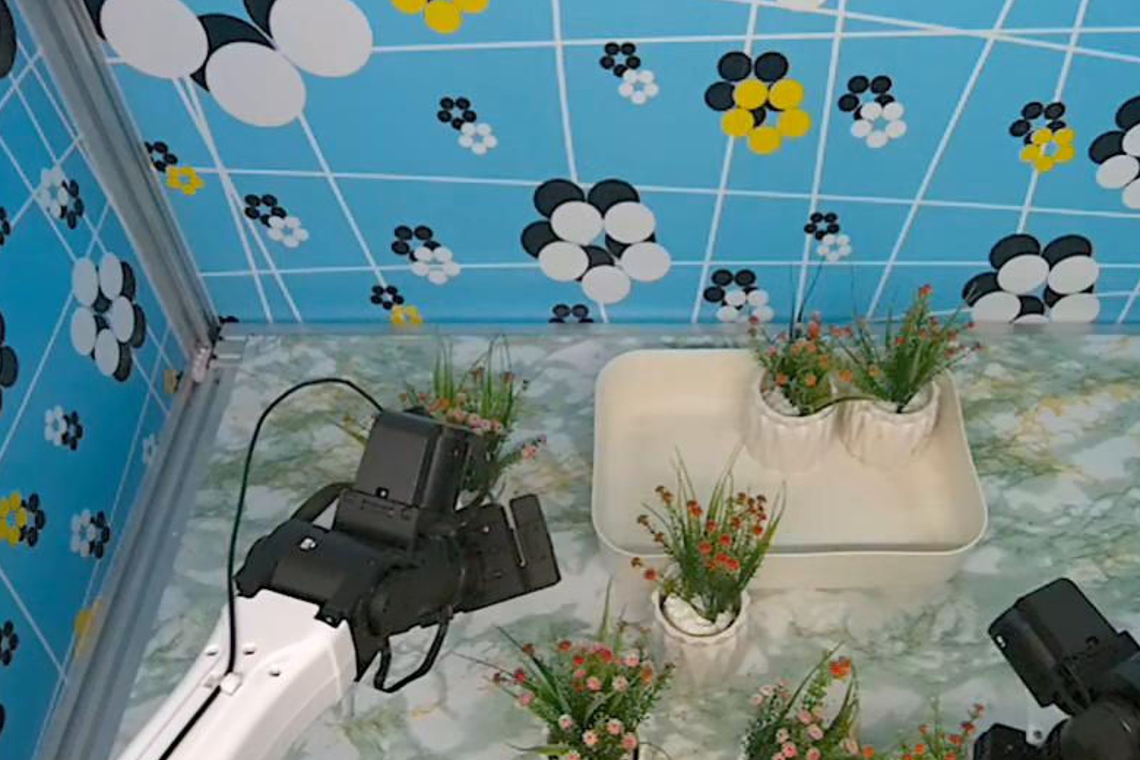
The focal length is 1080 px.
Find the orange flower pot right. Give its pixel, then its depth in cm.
(927, 338), 103.1 cm
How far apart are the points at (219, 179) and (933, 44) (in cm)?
72.5
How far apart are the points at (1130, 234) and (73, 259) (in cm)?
107.8
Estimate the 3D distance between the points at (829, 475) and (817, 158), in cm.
32.6
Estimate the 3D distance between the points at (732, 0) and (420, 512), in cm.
59.2
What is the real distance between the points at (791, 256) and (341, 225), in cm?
49.5
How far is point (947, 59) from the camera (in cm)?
101.4
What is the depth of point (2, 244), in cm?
90.4
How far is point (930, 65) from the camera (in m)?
1.02
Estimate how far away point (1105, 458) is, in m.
1.12
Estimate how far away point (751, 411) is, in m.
1.07
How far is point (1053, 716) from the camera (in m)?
0.94
